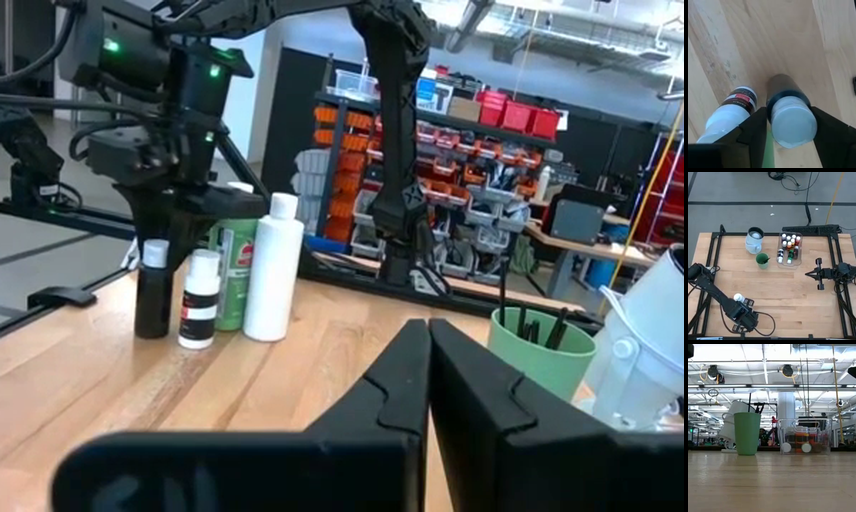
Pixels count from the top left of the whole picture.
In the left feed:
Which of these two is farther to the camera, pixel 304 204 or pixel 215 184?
pixel 304 204

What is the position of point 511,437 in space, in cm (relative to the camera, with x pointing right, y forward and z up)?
(2.1, 5.5, -2.2)

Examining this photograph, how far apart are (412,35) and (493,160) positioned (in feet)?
5.630

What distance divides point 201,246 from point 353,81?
217.7 centimetres

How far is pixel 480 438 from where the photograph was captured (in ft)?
0.212

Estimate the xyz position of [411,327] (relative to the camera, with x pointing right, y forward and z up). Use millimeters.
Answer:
(15, 99, -16)

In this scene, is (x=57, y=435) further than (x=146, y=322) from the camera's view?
No

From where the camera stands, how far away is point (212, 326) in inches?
19.13

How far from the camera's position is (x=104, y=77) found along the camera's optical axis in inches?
14.62

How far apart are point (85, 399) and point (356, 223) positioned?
2.007 m

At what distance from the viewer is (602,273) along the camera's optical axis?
364.3 centimetres

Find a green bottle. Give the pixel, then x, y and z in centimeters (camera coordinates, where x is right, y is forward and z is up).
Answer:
(237, 270), at (-10.9, 50.0, -1.6)

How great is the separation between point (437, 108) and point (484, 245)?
690mm

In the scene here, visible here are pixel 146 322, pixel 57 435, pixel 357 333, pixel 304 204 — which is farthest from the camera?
pixel 304 204

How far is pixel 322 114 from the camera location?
8.592 ft

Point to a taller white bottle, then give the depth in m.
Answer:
(272, 264), 0.498 m

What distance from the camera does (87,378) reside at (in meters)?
0.409

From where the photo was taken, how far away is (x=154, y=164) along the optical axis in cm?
39.0

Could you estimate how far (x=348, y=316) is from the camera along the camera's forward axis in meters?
0.635
